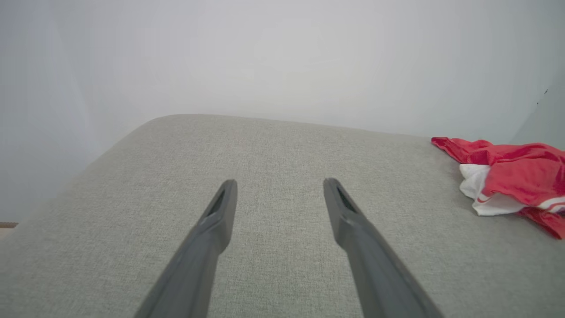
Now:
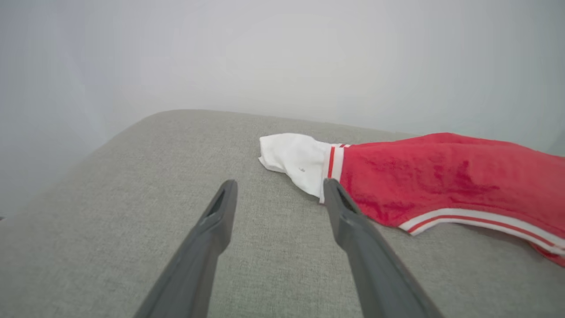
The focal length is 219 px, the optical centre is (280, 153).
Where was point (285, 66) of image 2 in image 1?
[277, 73]
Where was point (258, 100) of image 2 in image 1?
[252, 104]
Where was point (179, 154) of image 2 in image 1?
[189, 153]
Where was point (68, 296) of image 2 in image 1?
[111, 270]
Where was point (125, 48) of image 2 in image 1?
[125, 57]
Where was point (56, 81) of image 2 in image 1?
[55, 88]
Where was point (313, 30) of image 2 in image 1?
[302, 41]
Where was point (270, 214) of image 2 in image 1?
[275, 200]
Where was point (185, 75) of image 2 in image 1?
[183, 81]
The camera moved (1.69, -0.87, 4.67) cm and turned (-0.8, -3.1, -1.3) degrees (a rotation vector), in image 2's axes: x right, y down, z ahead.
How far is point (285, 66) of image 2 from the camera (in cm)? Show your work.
In image 1: (277, 73)
Lens distortion: small
Without the rotation = (277, 73) rotated by (0.8, 3.1, 1.3) degrees = (291, 70)
Disparity in x = 291 - 285 = 6 px, too small to triangulate
Depth by eye: about 52.4 cm
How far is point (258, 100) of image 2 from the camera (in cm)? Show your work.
In image 1: (252, 104)
Lens distortion: small
Without the rotation = (252, 104) rotated by (0.8, 3.1, 1.3) degrees = (265, 101)
Disparity in x = 265 - 258 = 7 px, too small to triangulate
Depth by eye: about 57.9 cm
